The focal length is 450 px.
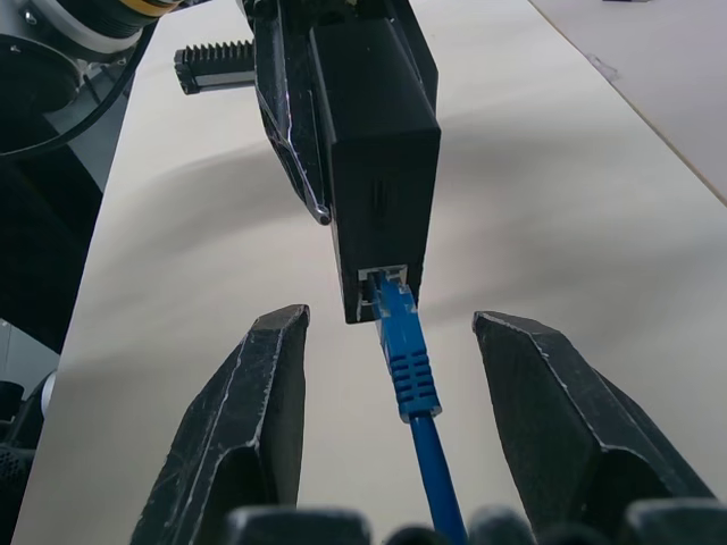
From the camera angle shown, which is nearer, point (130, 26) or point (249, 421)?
point (249, 421)

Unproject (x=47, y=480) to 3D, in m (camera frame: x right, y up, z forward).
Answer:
(-0.145, -0.097, 0.208)

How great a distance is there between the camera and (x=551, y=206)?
24.3 centimetres

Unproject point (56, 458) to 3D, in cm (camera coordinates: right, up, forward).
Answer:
(-14.5, -8.9, 21.5)

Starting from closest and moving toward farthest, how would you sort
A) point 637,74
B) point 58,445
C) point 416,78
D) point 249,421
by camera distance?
point 249,421
point 416,78
point 58,445
point 637,74

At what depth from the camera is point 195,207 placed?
0.990 feet

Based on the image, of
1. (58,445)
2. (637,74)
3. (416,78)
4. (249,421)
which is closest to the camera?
(249,421)

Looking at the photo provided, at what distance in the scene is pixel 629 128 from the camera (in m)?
0.272

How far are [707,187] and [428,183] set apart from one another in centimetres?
23.0

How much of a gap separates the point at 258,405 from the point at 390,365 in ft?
0.132

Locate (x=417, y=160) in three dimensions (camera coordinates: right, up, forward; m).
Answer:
(0.011, 0.020, 0.081)

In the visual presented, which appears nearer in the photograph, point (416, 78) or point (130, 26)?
point (416, 78)

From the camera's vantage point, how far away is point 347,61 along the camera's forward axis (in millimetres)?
90

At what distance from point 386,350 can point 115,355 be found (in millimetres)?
199

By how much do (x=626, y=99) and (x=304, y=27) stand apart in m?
0.266

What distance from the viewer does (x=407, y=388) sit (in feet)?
0.307

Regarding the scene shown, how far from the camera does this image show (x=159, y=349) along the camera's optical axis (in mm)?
239

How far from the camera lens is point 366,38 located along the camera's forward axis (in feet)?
0.306

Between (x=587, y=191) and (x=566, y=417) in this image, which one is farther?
(x=587, y=191)

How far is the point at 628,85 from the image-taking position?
29.6cm

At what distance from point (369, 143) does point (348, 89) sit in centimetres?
1.5

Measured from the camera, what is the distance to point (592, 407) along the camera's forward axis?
0.063m

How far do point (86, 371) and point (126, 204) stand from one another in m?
0.130
